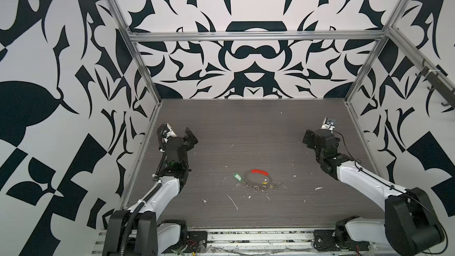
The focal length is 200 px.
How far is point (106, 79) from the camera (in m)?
0.822
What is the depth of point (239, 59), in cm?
106.2
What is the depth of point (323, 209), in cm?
83.5
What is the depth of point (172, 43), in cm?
99.5
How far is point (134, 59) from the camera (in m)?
1.013
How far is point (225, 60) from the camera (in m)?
1.073
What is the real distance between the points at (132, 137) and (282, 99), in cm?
87.2
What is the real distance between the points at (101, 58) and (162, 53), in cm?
29.7
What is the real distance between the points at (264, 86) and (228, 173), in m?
0.553
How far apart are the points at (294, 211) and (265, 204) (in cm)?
12.1
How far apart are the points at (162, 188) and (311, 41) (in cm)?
91.1
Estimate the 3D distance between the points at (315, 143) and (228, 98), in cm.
69.3
